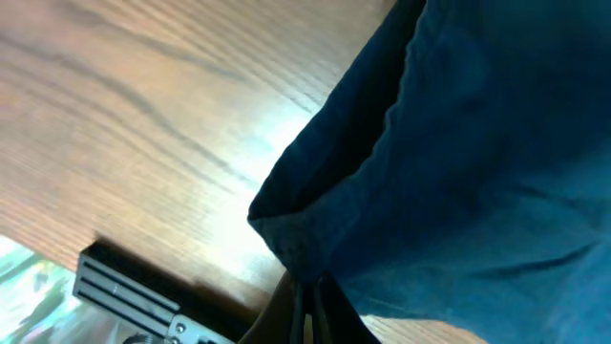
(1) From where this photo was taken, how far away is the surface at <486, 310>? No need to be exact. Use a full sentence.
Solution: Seen from the camera, the surface at <486, 310> lies at a depth of 22 cm.
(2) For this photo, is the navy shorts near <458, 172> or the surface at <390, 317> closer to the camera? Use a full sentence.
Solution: Measured from the camera, the closer of the navy shorts near <458, 172> and the surface at <390, 317> is the navy shorts near <458, 172>.
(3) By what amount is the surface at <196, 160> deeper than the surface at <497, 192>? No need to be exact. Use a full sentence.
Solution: Subtracting the depth of the surface at <497, 192> from that of the surface at <196, 160> gives 5 cm.
